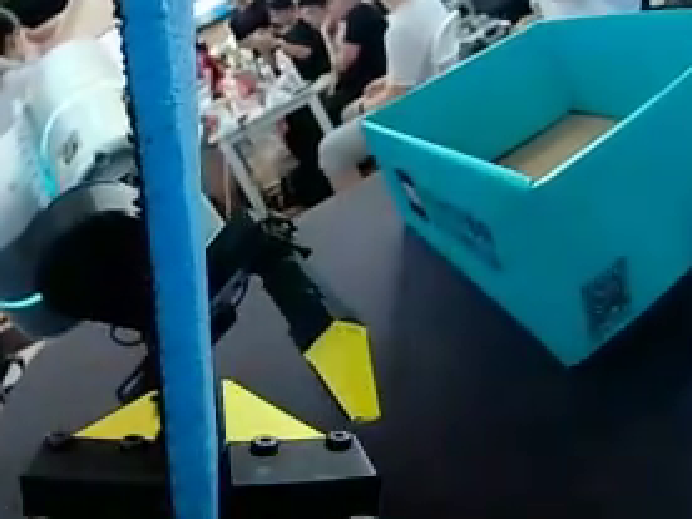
Query: In this photo, does the spot at x=312, y=302 lie less than 10 centimetres from the point the shot was taken from? Write 1 for yes and 0 for no.
Result: 0
Query: Please tell me the depth of the spot at x=487, y=452 as seen from the camera. In cm, please. Just the number.
Result: 32
Query: How much deeper does the spot at x=432, y=505 sit in the image than the spot at x=78, y=251 in cm? Just the number.
Result: 9
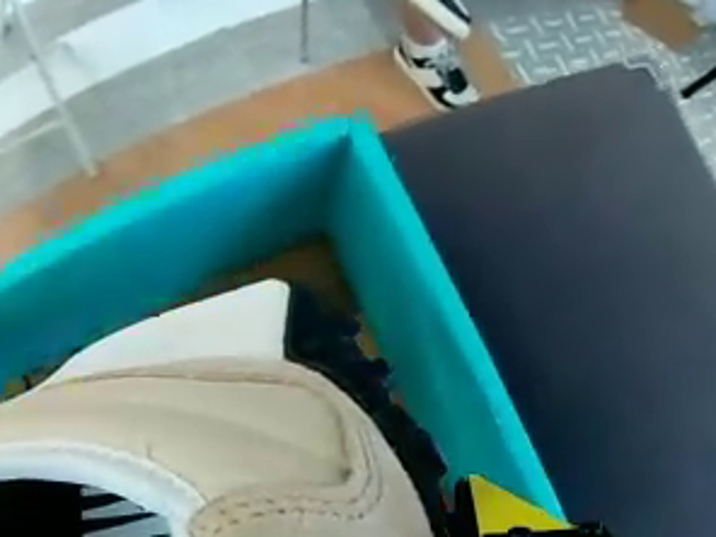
Query: In this photo, does the spot at x=117, y=315 lie less than 11 centimetres from the point the shot was taken from? Write 1 for yes and 0 for no.
Result: 0
Query: Please tell me the depth of the spot at x=107, y=13 as seen from the camera. In cm, please. Just the number.
Result: 115
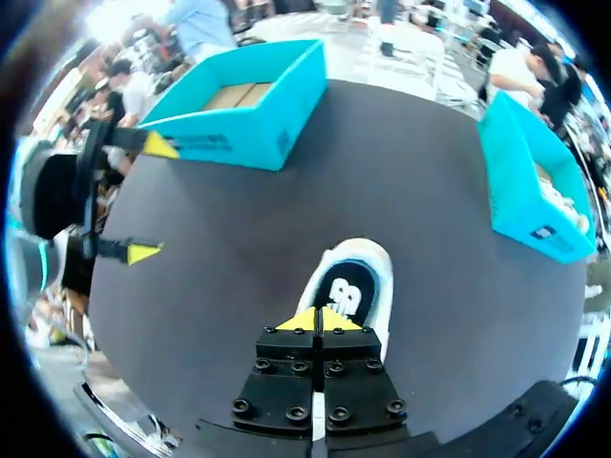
Query: In this photo, does the spot at x=420, y=292 lie less than 14 centimetres from the point the shot was taken from? Write 1 for yes and 0 for no.
Result: 0
Query: Please tell me the depth of the spot at x=420, y=332 as seen from the camera. In cm, please. Just the number.
Result: 24
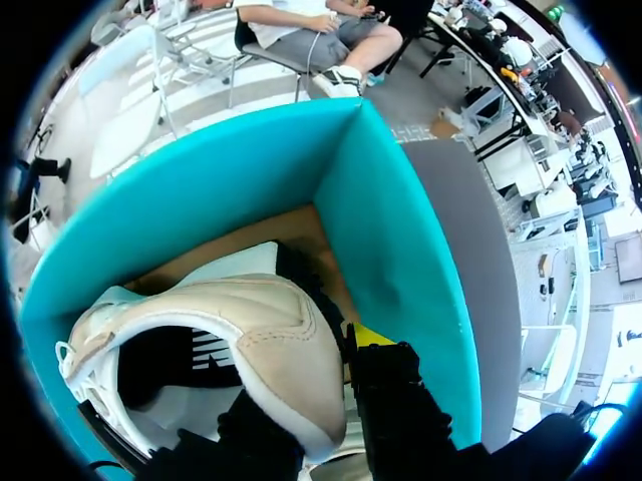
Query: In this photo, does the spot at x=433, y=124 lie less than 200 centimetres from the point the shot was taken from? Write 1 for yes and 0 for no.
Result: 1
Query: Please tell me the depth of the spot at x=178, y=237 as seen from the camera. In cm, please. Just the number.
Result: 13
